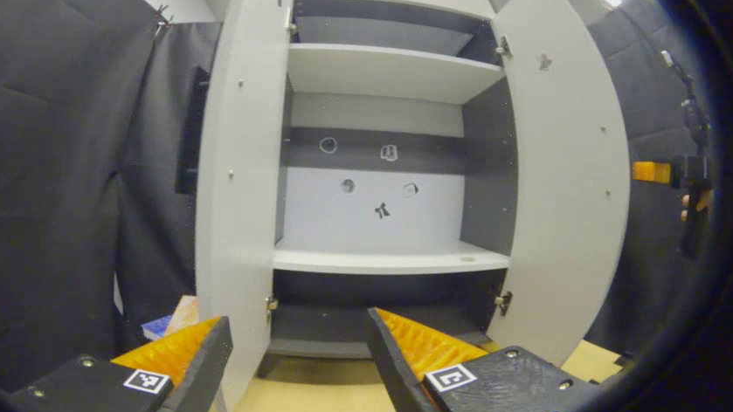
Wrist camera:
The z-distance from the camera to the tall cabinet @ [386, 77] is 61.3 cm.
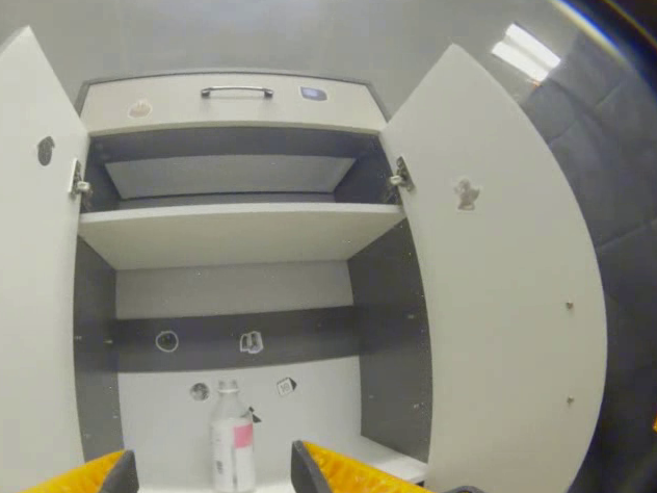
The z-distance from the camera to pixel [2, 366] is 14.0 cm.
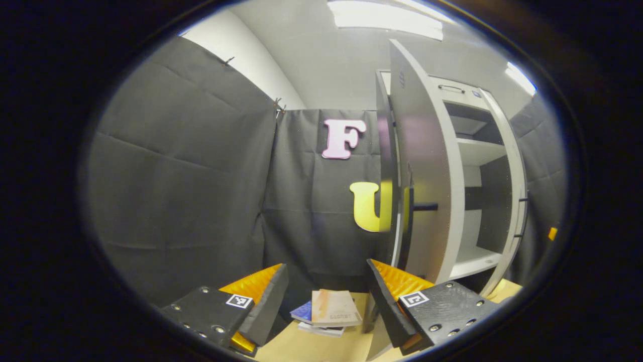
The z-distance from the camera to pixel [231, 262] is 60.9 cm.
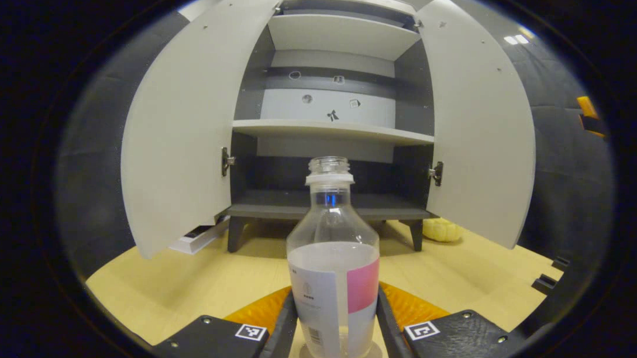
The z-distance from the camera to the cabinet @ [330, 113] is 65.5 cm.
